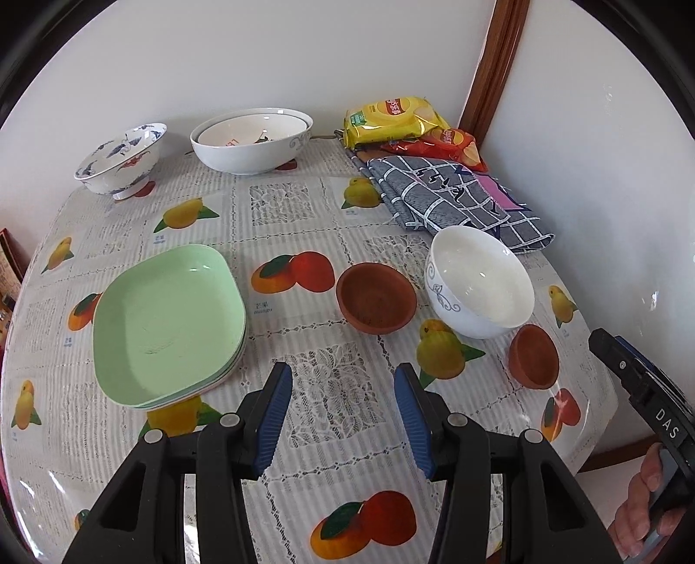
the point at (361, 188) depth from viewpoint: 14.1 inches
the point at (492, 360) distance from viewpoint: 9.5 inches
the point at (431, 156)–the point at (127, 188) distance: 20.7 inches
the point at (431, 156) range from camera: 16.5 inches
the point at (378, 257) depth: 11.6 inches
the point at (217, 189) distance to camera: 12.8 inches
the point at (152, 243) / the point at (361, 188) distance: 11.5 inches
